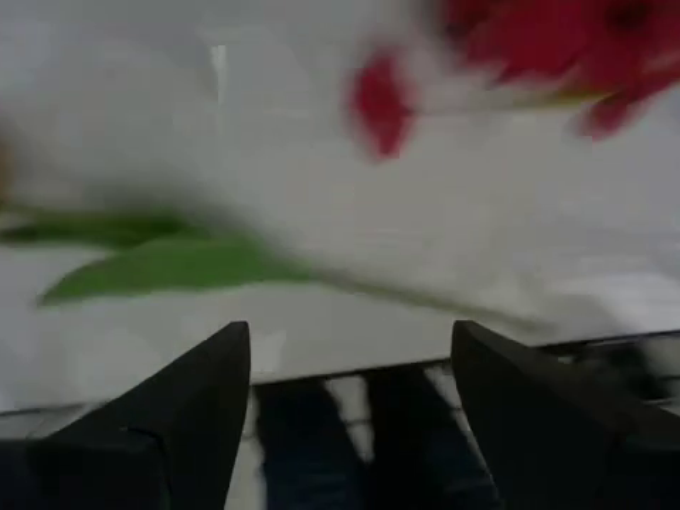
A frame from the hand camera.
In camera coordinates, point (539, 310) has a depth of 28.7 centimeters.
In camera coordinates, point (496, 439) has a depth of 8.7 centimeters.
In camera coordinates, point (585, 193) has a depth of 22.1 centimeters.
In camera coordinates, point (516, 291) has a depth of 26.7 centimeters.
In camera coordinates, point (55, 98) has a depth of 13.5 centimeters.
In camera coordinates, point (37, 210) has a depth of 16.1 centimeters.
